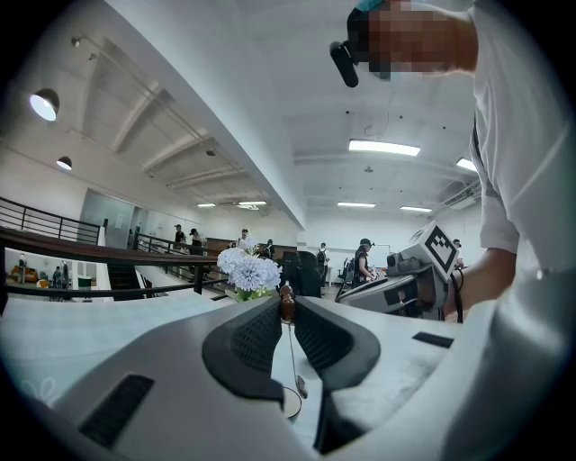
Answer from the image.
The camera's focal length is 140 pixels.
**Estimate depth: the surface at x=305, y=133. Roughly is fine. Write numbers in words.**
two hundred sixty-seven centimetres

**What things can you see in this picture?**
There are pale blue flowers, black gripper jaws, a device with a black-and-white square marker, railings, ceiling lights and several people.

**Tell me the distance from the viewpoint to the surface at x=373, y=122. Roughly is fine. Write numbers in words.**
two hundred seven centimetres

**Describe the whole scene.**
A gripper with black jaws is seen up close over a light-coloured table, with a person in a white shirt standing at the right beside another device. Behind it is a large white room with ceiling lights, dark railings and several people in the distance.

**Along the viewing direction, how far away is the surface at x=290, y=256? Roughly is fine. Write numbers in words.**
two hundred forty-six centimetres

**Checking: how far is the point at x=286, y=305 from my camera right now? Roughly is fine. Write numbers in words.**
ten centimetres

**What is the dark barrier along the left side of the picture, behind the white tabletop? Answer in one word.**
Railing

